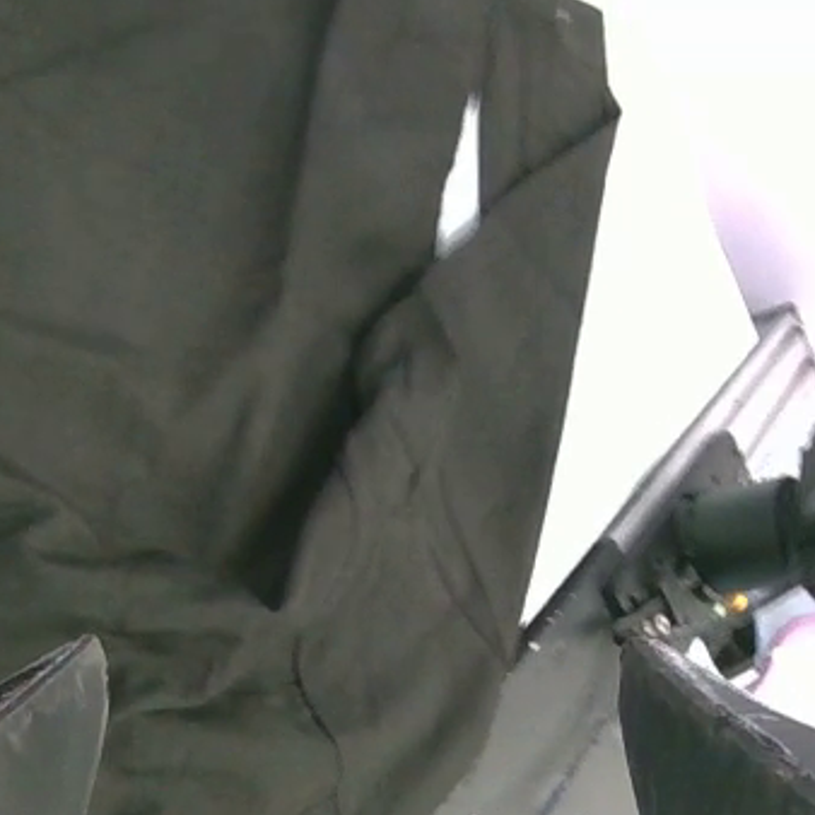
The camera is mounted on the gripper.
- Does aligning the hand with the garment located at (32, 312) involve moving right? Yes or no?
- No
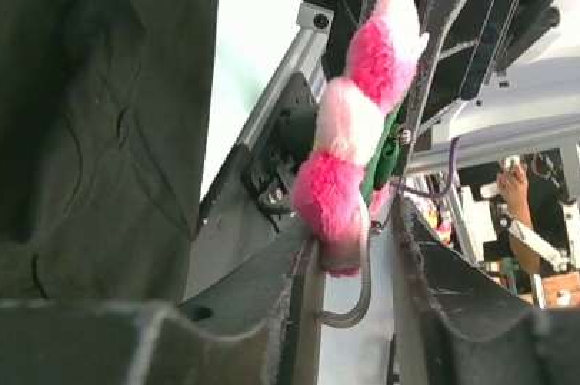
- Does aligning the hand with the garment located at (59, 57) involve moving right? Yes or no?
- No
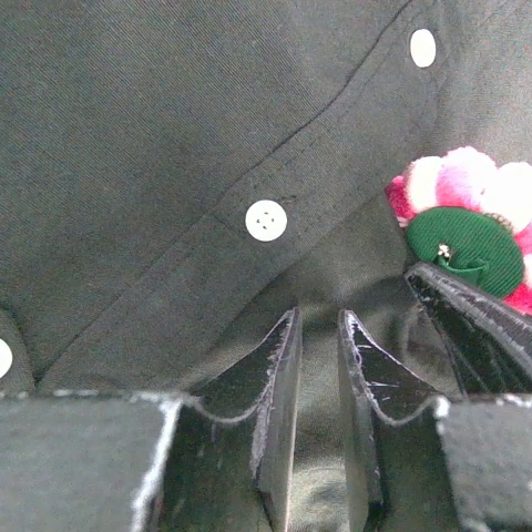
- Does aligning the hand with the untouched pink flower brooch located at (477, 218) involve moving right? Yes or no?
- Yes
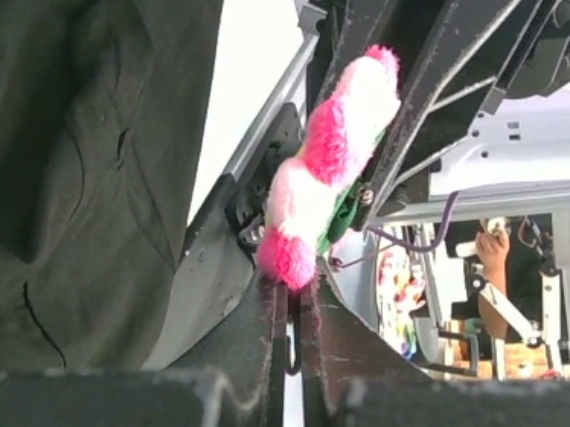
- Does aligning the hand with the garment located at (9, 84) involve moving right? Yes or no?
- No
